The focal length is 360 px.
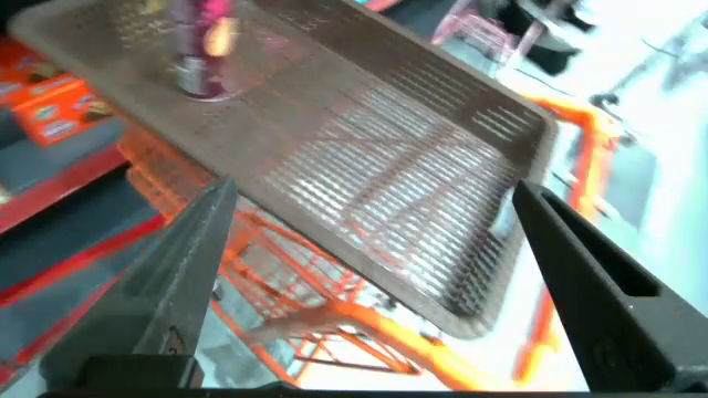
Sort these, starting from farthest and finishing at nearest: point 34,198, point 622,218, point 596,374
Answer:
point 622,218 → point 34,198 → point 596,374

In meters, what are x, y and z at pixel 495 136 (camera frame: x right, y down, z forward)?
(0.201, -0.084, 0.504)

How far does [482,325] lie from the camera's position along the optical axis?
1.023 ft

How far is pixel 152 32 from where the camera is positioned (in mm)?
473

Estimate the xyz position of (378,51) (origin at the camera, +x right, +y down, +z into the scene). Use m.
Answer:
(0.041, -0.210, 0.525)

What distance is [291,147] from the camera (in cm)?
45.2

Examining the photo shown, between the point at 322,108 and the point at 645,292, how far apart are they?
1.477 ft

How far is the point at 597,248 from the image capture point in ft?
0.295

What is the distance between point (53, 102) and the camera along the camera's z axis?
645mm

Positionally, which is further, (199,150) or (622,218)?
(622,218)

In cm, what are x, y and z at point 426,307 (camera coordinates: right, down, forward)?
(6.5, 9.5, 31.1)

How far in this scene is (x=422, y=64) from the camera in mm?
505

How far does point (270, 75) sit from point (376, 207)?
0.237 metres

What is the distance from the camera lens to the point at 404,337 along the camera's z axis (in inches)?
12.30

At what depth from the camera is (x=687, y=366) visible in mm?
63

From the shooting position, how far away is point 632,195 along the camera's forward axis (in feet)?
5.279

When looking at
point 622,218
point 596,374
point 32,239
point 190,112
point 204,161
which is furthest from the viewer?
point 622,218

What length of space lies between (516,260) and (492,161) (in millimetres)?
192

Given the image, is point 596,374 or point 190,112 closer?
point 596,374

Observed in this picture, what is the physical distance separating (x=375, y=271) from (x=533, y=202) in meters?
0.221

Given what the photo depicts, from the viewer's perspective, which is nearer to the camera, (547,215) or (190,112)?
(547,215)

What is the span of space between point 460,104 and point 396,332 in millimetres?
332

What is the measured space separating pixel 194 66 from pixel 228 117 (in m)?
0.068
